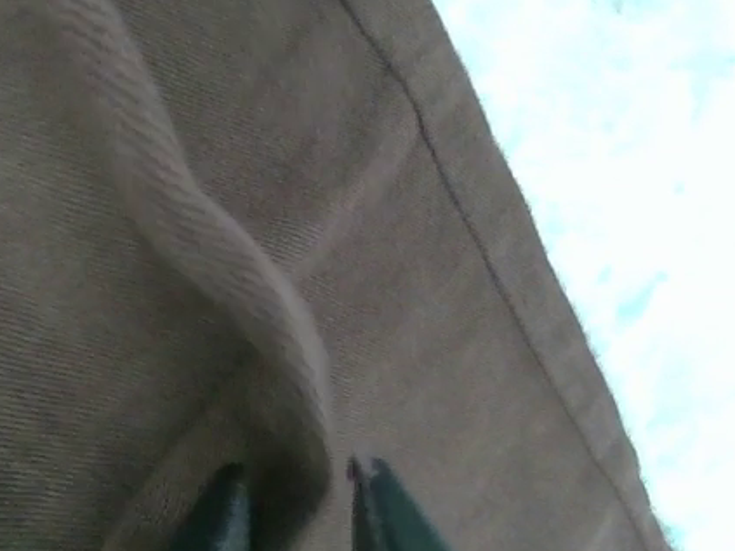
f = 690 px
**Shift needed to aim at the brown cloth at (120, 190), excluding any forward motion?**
Left 37 mm, then up 22 mm.

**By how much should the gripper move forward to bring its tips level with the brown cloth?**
63 mm.

